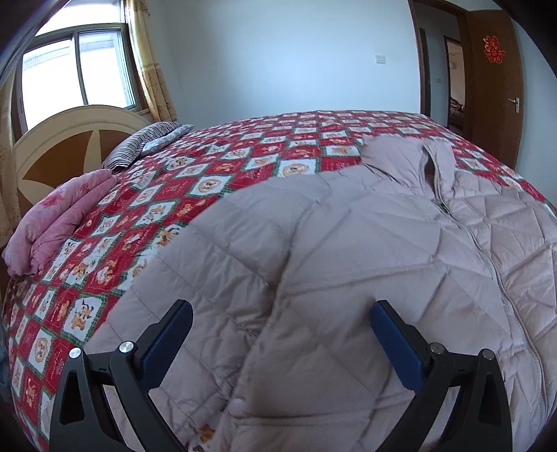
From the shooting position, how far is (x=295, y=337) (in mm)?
116

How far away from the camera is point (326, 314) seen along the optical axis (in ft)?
0.39

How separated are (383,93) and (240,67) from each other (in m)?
1.43

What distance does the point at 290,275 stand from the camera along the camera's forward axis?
0.498ft

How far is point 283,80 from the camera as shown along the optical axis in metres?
1.65

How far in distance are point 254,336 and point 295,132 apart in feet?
2.26

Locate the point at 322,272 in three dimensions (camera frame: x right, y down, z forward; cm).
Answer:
(2.8, 2.2, 14.1)

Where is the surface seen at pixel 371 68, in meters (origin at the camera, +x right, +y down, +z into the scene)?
(0.866, -1.640, 1.421)

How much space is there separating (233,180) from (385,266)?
377 millimetres

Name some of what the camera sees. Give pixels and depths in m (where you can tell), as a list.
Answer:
- pale pink quilted puffer jacket [348,250]: 0.148 m
- red patterned bed cover [216,167]: 0.517 m
- folded pink quilt [59,223]
- striped pillow [133,142]: 0.915 m

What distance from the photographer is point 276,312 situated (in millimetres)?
140

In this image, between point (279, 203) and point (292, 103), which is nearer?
point (279, 203)

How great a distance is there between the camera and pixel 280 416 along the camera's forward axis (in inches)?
3.32

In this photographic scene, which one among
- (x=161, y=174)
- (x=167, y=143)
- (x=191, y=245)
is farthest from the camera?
(x=167, y=143)

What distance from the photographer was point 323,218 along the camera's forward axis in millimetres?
183

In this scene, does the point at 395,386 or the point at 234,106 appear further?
the point at 234,106

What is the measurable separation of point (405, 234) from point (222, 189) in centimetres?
34.8

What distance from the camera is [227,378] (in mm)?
134
